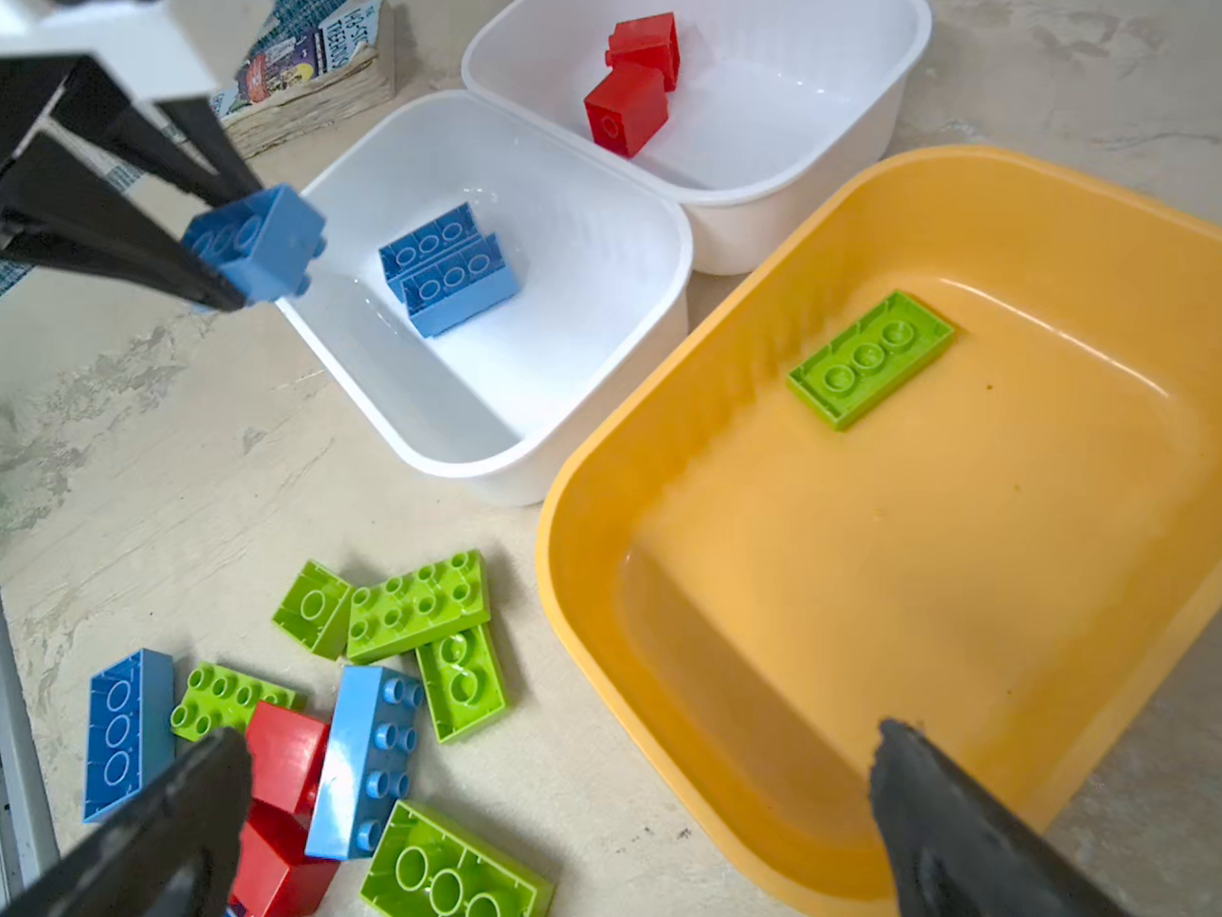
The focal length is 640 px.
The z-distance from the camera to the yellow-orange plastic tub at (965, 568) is 0.242 m.
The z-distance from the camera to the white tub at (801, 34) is 0.369 m.
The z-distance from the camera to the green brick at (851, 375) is 0.279 m.
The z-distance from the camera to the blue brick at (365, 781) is 0.248 m.
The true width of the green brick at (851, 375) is 0.034 m.
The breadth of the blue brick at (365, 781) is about 0.034 m.
